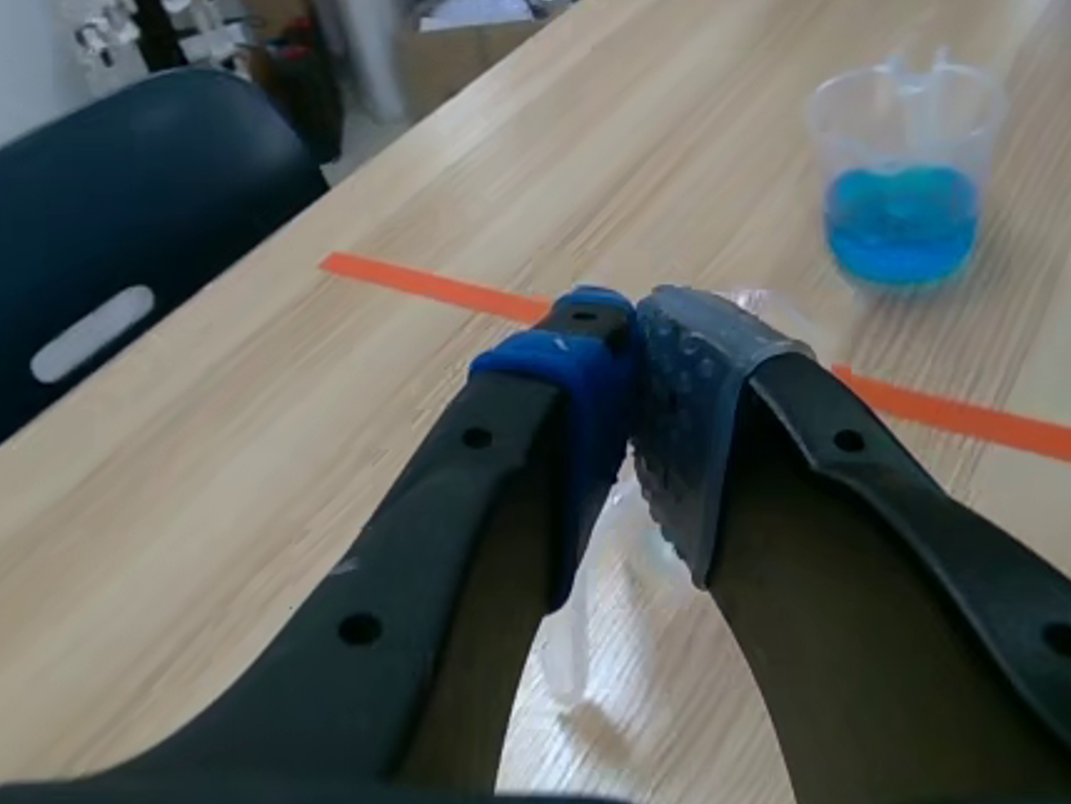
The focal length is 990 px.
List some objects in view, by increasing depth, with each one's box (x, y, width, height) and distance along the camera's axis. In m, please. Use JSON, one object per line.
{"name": "clear plastic cup", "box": [539, 290, 295, 419], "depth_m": 0.414}
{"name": "clear plastic cup", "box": [806, 52, 203, 235], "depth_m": 0.463}
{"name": "blue liquid", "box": [826, 167, 153, 118], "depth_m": 0.479}
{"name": "cardboard box", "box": [399, 20, 150, 100], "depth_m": 2.471}

